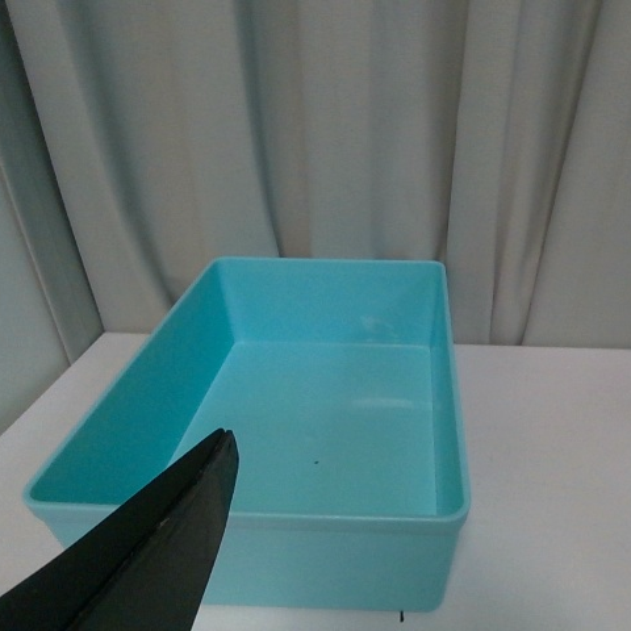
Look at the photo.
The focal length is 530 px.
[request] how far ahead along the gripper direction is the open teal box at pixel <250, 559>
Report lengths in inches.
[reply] 4.2 in
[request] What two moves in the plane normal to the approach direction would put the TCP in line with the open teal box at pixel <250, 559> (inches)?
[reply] 3.4 in left and 7.4 in down
